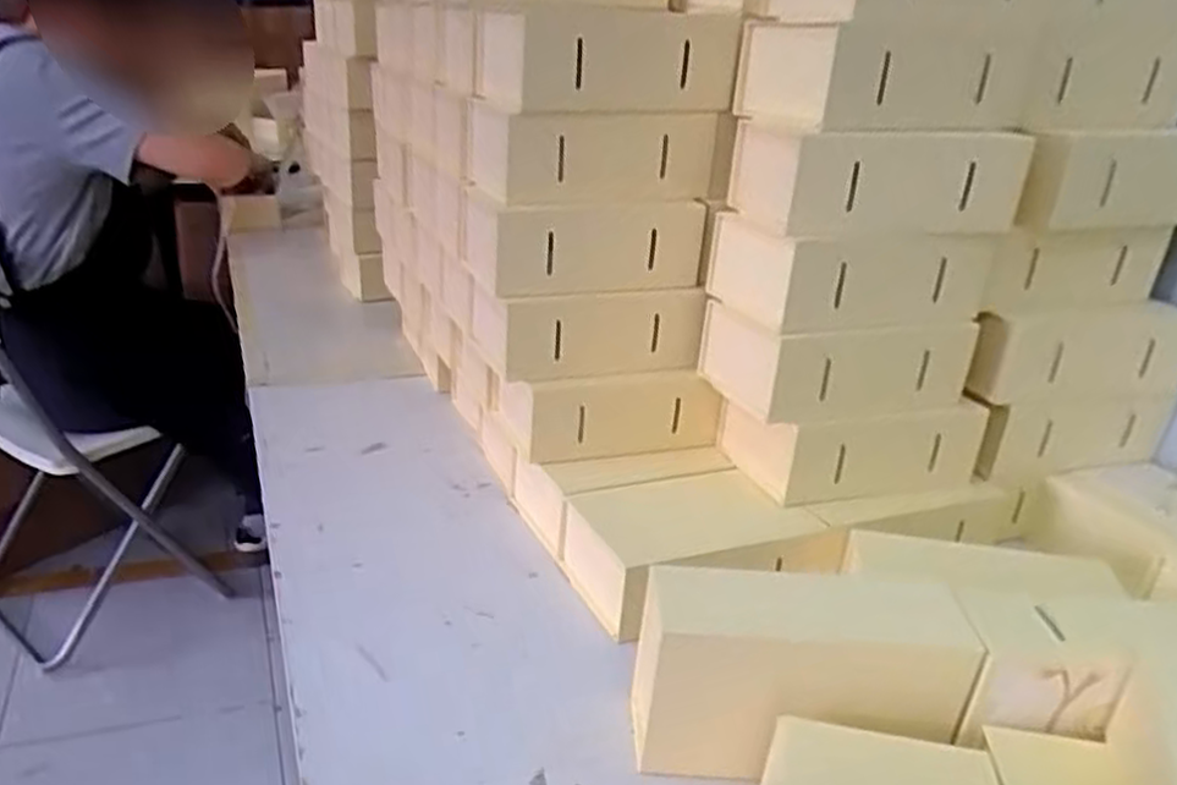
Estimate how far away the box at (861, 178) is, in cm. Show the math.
Endpoints: (728, 178), (1023, 189)
Physical size ≈ 20.4 cm
Size in pixels = √((1023 - 728)² + (189 - 178)²) = 295 px
Focal length ≈ 890 px
Distance = focal length × physical size / size in pixels = 890 × 20.4 / 295 = 61.5 cm
